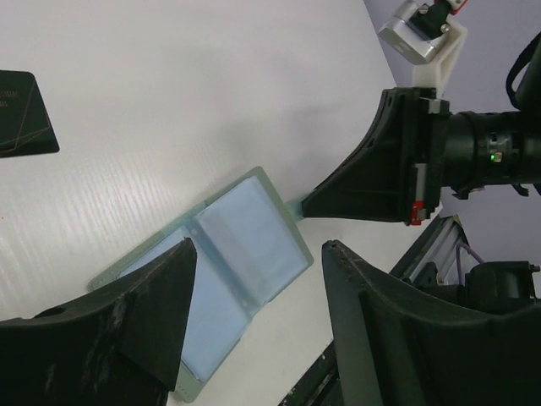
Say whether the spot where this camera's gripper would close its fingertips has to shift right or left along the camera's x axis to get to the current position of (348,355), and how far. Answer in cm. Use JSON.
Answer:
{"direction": "right", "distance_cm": 2.8}

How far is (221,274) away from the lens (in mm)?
256

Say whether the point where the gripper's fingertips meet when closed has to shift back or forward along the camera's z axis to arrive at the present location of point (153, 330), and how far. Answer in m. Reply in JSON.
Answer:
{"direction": "back", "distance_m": 0.058}

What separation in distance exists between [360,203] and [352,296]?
7.59 inches

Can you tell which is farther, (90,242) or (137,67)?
(137,67)

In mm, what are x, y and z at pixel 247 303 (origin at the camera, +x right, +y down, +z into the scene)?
(-21, 78, 270)

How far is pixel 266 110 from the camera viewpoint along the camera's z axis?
0.36 meters

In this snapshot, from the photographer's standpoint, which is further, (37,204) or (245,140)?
(245,140)

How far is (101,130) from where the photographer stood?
0.23 m

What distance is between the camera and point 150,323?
0.293 ft

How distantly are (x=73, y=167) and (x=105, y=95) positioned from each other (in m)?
0.06

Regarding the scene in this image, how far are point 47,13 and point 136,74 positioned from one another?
64 mm

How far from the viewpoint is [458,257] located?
66.4 centimetres

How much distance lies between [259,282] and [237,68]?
0.721 ft

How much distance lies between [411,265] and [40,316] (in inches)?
20.66

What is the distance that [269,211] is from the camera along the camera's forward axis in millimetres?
312

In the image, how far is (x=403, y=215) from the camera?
10.17 inches

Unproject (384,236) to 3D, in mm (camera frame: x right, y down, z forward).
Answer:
(162, 43, 481)

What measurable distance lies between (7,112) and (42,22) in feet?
0.24

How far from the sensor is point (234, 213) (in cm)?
28.1

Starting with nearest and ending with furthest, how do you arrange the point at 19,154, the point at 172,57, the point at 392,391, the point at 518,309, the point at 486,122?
1. the point at 392,391
2. the point at 19,154
3. the point at 486,122
4. the point at 172,57
5. the point at 518,309

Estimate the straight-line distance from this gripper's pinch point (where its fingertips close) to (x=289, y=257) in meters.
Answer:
0.17

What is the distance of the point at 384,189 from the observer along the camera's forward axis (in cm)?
26.4

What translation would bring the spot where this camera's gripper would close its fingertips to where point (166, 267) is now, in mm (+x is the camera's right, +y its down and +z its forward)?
(-28, 1, -42)

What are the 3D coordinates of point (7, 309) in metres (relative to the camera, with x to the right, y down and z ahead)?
(-0.138, 0.053, 0.170)

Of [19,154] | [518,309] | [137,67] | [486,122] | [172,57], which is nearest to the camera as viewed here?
[19,154]

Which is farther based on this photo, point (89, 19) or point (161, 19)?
point (161, 19)
